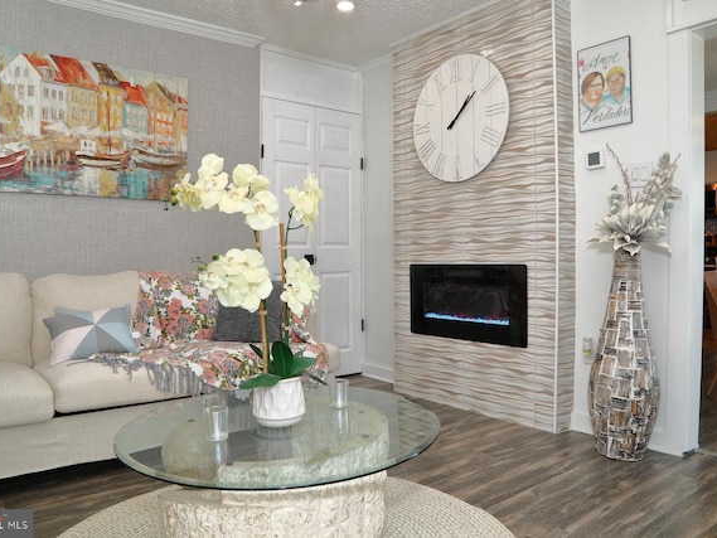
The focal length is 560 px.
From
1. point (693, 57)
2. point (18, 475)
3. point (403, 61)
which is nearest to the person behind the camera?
point (18, 475)

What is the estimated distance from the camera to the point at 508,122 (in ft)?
11.7

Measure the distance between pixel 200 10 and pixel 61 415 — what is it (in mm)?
2683

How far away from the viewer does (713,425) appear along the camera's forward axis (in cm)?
345

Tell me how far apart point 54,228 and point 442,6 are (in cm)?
288

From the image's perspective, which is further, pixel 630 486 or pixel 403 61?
pixel 403 61

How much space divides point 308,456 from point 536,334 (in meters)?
2.25

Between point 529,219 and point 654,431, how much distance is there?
1.36 metres

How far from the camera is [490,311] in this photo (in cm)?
373

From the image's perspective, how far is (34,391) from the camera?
96.6 inches

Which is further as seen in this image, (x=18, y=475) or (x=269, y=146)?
(x=269, y=146)

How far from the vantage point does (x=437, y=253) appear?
4.06 m

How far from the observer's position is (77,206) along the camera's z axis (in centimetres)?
351

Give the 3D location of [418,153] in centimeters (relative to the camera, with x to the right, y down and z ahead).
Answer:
(45, -86, 417)

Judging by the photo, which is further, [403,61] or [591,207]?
[403,61]

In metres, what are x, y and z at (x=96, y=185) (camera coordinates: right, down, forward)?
(-1.67, -0.53, 3.55)

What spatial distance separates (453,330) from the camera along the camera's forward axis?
3969mm

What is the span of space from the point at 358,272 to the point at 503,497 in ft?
9.13

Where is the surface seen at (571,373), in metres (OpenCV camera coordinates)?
(1.29, 0.63, 3.43)

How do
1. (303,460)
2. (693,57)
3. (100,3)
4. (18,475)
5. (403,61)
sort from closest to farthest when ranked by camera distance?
1. (303,460)
2. (18,475)
3. (693,57)
4. (100,3)
5. (403,61)

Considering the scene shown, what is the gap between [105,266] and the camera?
3610 millimetres

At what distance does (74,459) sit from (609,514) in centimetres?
233

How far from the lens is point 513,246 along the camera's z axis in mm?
3552
